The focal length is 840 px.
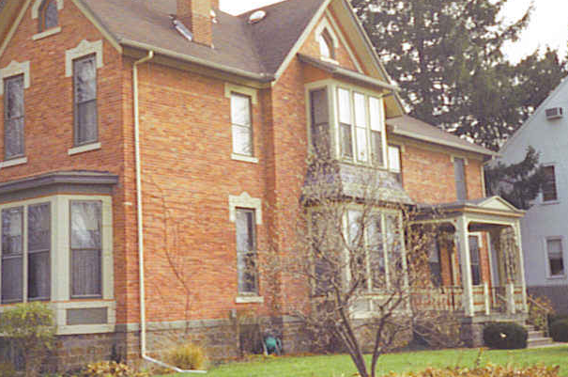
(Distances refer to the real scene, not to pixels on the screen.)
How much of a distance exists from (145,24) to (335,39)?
573 centimetres

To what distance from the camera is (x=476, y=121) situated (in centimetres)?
3267

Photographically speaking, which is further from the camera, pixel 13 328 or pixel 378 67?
pixel 378 67

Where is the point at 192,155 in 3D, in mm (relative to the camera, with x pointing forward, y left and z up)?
(17471, 1885, 682)

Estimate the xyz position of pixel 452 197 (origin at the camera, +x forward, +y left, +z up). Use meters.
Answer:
(26.84, -5.40, -0.30)

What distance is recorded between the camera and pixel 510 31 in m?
32.8

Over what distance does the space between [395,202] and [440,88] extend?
14809 mm

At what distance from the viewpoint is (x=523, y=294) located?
72.6ft

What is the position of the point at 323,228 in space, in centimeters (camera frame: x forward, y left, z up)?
(1247, -59, -60)

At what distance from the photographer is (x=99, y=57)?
55.6 feet

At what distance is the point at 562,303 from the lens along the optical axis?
26.2 meters

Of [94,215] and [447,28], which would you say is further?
[447,28]

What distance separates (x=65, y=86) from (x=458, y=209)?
9.97 metres

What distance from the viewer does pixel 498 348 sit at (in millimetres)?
19384

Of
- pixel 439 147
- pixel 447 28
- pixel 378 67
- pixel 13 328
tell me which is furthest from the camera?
pixel 447 28

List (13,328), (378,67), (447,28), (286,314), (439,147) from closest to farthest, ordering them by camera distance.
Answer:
(13,328) → (286,314) → (378,67) → (439,147) → (447,28)

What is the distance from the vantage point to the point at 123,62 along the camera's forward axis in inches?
652

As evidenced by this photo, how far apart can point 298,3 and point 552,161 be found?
12237 millimetres

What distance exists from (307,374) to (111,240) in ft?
16.9

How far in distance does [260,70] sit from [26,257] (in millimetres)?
6901

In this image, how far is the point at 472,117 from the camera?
32.4 m

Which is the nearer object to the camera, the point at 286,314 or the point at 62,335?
the point at 62,335

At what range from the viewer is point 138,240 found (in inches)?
637
